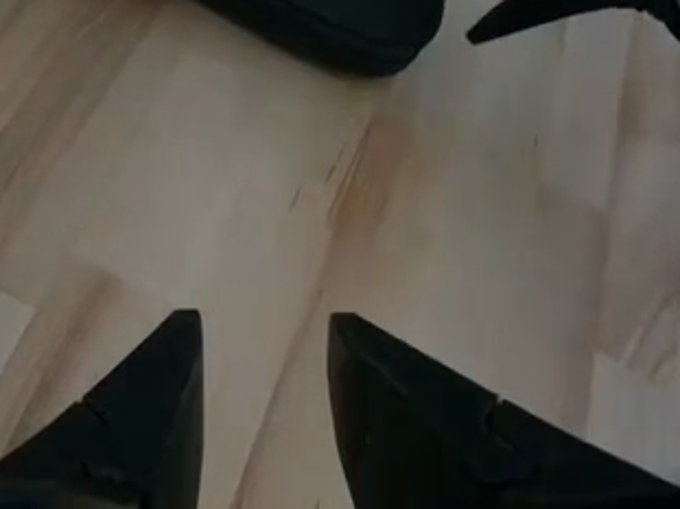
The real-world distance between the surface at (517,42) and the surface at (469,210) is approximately 12.4 centimeters.
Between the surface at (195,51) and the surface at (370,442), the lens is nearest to the surface at (370,442).
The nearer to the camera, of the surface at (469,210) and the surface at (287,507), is the surface at (287,507).
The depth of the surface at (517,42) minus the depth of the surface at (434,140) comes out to 5.9 centimeters.
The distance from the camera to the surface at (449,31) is 39.9 centimeters.
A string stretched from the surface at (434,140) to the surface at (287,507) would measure 19.1 centimeters.
